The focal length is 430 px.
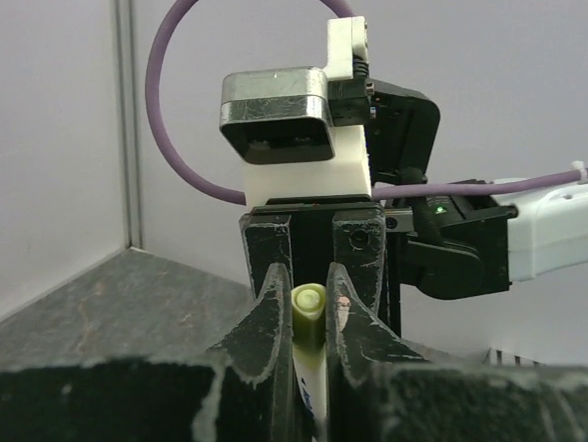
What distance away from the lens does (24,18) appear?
60.7 cm

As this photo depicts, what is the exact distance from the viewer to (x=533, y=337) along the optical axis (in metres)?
0.678

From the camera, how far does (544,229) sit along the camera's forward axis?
25.4 centimetres

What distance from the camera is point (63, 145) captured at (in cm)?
72.2

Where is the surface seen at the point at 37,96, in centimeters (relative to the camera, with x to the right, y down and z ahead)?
(-37.9, -18.4, 65.7)

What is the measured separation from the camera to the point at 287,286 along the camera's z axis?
12.1 cm

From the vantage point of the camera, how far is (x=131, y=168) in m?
0.861

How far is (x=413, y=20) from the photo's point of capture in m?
0.573

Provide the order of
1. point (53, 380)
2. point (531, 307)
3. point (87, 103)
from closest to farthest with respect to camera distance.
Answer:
point (53, 380)
point (531, 307)
point (87, 103)

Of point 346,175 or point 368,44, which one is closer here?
point 346,175

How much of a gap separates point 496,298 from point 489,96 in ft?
1.051

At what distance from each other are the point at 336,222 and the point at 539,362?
69.4 cm

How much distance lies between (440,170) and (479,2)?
0.227 meters

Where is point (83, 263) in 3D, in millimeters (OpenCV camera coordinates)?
(-393, 80, 830)

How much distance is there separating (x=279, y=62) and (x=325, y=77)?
1.787 feet

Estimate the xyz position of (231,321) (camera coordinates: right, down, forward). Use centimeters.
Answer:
(-9.5, 15.3, 66.5)

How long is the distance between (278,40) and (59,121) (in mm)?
369

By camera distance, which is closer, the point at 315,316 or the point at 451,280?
the point at 315,316

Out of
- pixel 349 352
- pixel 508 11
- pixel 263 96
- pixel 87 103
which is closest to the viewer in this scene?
pixel 349 352

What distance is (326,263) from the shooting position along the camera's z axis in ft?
0.598

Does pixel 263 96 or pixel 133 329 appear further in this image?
pixel 133 329

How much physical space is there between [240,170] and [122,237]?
31.8 centimetres

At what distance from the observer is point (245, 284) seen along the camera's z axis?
0.771 m
